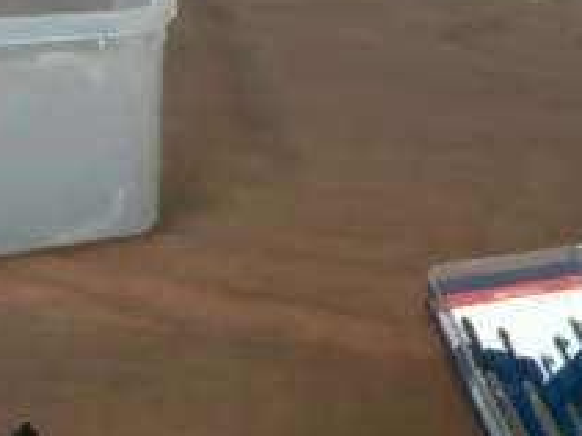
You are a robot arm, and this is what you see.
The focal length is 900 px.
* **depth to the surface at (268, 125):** 43.3 centimeters.
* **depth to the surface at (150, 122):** 32.8 centimeters.
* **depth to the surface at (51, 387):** 30.5 centimeters.
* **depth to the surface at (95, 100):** 31.0 centimeters.
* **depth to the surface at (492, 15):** 53.8 centimeters.
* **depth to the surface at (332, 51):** 49.4 centimeters.
